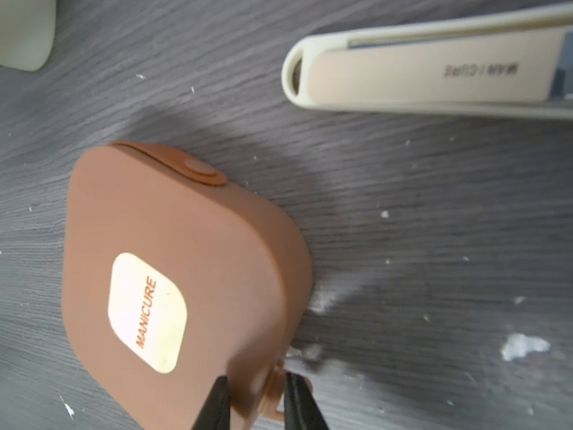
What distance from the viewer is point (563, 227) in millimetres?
76

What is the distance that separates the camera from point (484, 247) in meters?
0.084

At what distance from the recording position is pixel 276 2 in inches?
3.77

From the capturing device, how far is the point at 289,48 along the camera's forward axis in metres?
0.096

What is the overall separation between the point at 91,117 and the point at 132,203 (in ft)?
0.244

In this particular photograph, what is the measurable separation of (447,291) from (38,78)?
0.220 metres

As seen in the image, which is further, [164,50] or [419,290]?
[164,50]

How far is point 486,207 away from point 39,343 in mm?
298

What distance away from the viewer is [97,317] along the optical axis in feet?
0.398

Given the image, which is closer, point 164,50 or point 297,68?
point 297,68

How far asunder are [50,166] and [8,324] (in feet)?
0.554

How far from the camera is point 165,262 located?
95 mm

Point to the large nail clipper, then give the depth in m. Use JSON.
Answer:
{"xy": [467, 69], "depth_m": 0.069}

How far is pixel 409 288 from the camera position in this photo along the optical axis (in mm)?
93

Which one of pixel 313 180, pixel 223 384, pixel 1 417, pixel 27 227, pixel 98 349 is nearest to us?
pixel 223 384

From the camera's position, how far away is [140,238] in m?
0.099

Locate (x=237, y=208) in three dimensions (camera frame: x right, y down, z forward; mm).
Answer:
(-16, -2, 88)

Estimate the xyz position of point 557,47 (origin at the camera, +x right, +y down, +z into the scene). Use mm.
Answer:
(56, -32, 64)
